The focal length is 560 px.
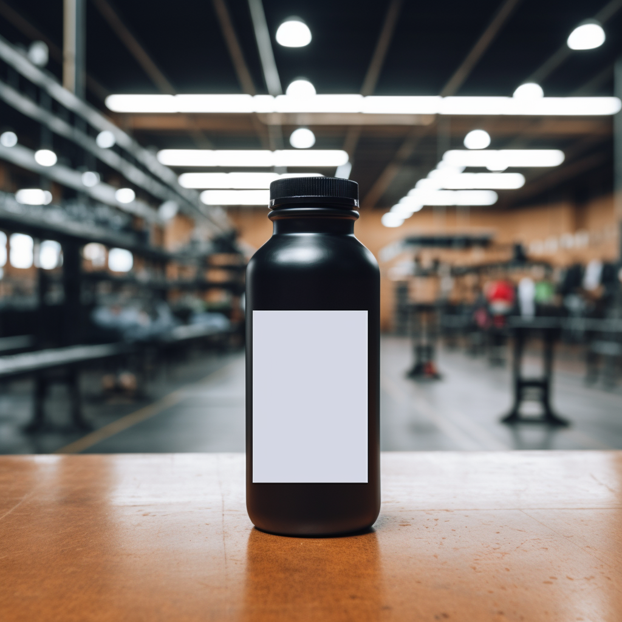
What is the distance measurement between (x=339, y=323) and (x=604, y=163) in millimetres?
12367

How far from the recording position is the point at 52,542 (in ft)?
1.28

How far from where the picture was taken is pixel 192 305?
923 centimetres

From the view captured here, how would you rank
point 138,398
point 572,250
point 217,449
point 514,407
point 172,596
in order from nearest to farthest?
point 172,596 < point 217,449 < point 514,407 < point 138,398 < point 572,250

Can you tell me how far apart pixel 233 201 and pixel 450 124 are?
20.8ft

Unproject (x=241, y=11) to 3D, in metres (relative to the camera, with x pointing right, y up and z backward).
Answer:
(-0.64, 2.75, -5.12)

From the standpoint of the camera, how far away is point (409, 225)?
16.8 meters

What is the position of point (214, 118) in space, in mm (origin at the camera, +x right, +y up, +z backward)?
(-1375, 2755, -7980)

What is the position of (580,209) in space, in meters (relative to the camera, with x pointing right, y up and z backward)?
(6.50, 2.45, -13.48)

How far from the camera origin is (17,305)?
317 inches

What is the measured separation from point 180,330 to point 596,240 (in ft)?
31.0

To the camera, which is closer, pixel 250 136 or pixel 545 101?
pixel 545 101

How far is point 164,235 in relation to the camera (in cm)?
1138

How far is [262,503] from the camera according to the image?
0.40 m

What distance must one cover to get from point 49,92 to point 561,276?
977cm

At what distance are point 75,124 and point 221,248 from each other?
4772 mm

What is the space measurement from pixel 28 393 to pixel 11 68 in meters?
2.82

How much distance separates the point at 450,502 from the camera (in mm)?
483

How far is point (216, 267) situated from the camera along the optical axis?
974 centimetres

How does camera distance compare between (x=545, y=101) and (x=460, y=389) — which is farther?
(x=545, y=101)

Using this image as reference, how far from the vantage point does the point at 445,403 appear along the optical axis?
4.80m

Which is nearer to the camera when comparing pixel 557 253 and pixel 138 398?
pixel 138 398

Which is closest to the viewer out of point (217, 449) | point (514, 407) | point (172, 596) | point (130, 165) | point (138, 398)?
point (172, 596)
